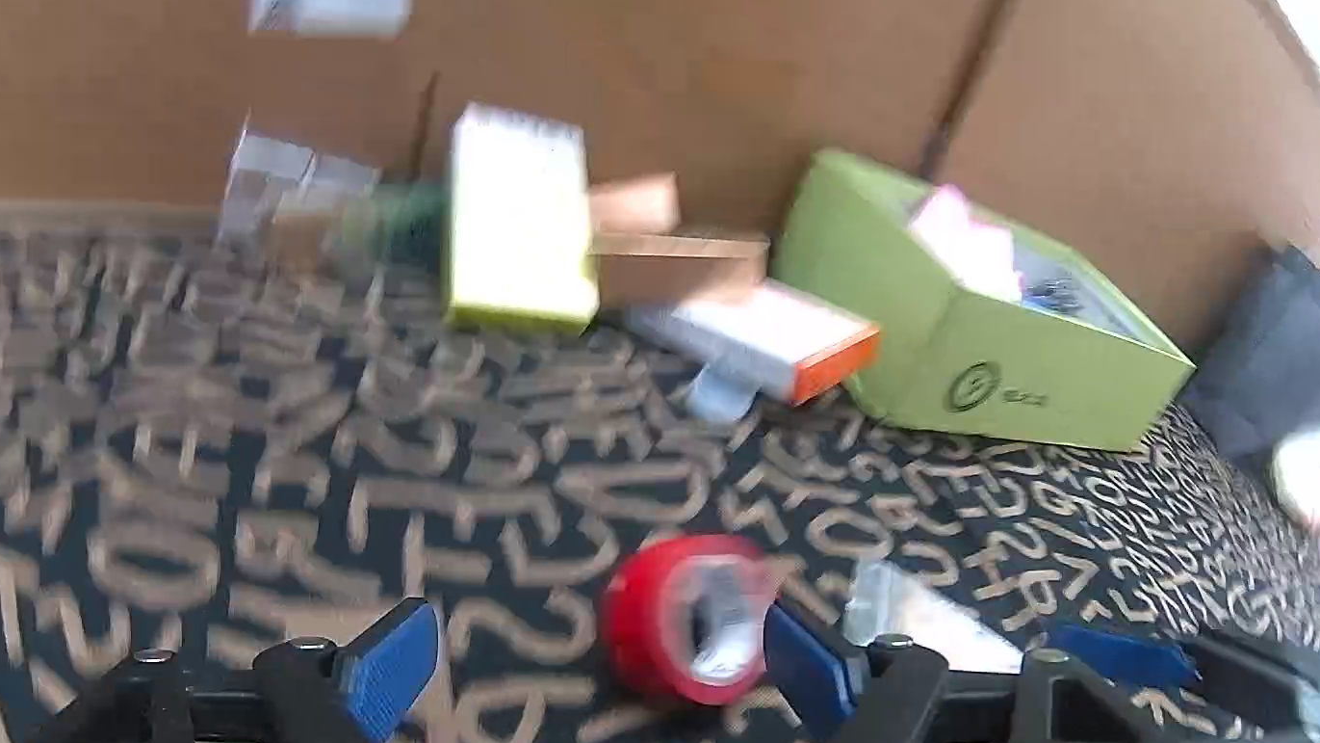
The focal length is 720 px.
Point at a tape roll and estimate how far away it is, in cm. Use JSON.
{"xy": [682, 616], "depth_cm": 17.5}
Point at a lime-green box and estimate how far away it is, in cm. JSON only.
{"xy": [975, 363], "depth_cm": 31.5}
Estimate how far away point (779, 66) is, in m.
0.365
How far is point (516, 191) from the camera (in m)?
0.318
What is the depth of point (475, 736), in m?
0.157
